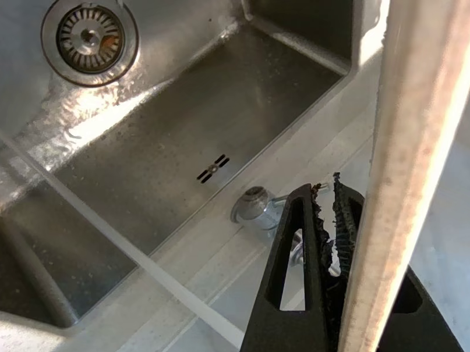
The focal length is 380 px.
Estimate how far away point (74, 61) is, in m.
0.442
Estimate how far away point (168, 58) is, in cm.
53.6
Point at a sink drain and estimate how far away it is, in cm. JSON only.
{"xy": [88, 32], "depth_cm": 43.3}
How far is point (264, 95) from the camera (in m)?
0.552
